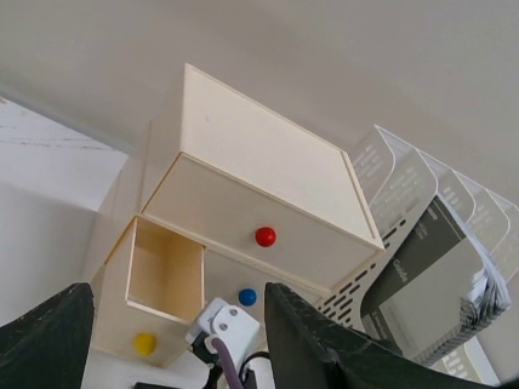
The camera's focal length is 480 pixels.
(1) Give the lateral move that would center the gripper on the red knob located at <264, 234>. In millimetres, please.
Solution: Right: 72 millimetres
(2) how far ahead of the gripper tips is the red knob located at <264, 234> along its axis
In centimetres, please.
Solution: About 19.7 centimetres
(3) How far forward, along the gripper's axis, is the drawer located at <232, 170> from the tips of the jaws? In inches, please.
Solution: About 8.6 inches
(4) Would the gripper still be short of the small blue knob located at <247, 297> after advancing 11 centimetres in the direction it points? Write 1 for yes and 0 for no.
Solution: 1
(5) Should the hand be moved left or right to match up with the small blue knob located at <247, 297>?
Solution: Right
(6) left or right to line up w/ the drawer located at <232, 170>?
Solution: Right
